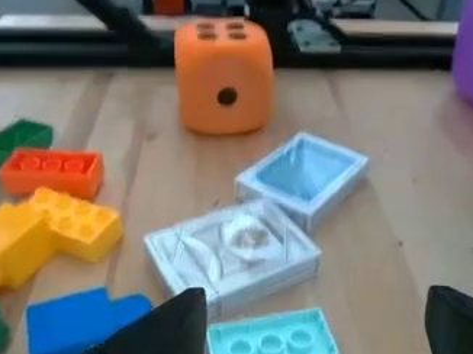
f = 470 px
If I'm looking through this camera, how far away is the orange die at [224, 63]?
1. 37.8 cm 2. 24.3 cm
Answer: 1
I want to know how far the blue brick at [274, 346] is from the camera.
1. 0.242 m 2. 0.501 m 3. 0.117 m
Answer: 1
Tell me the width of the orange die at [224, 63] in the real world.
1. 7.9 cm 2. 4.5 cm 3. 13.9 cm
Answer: 1
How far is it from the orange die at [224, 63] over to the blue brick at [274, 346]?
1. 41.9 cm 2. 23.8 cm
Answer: 2
